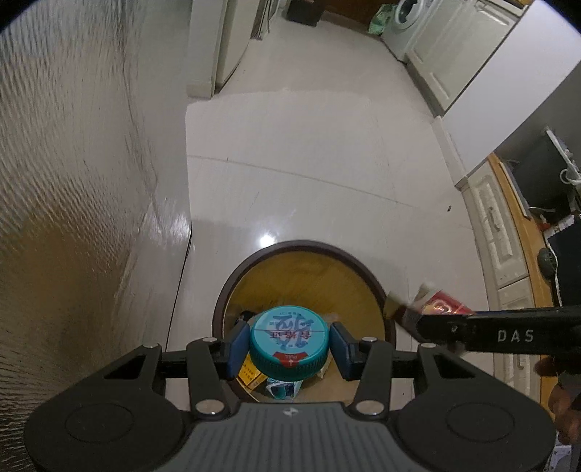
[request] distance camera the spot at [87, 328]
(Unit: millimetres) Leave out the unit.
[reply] 150
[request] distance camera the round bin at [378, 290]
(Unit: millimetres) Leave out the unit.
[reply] 384
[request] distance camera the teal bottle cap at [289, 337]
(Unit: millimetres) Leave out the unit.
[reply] 140
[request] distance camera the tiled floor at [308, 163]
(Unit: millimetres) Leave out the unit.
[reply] 807
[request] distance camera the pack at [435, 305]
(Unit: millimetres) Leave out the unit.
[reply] 192
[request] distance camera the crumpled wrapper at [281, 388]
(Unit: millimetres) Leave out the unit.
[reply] 445
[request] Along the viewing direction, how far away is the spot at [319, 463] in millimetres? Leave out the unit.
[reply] 44
